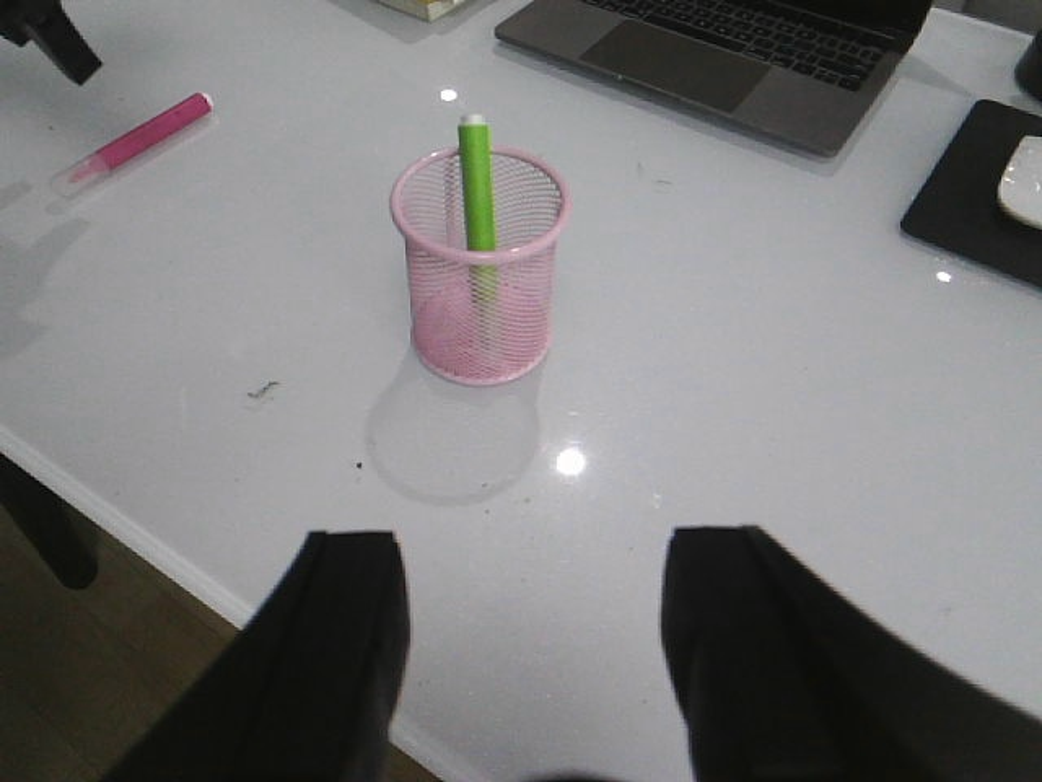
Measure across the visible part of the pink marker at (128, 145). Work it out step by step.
Physical size ≈ 12.6 cm
Opposite edges: (57, 190), (209, 96)
Size in the image = √((209 − 57)² + (190 − 96)²) = 179 px
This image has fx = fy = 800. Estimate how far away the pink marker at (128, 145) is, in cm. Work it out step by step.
Distance from the camera = focal length × physical size ÷ size in the image = 800 × 12.6 ÷ 179 = 56.3 cm
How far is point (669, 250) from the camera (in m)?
0.526
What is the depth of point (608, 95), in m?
0.643
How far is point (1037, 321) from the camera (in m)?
0.492
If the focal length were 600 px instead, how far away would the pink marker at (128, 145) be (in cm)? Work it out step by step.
Distance from the camera = focal length × physical size ÷ size in the image = 600 × 12.6 ÷ 179 = 42.2 cm
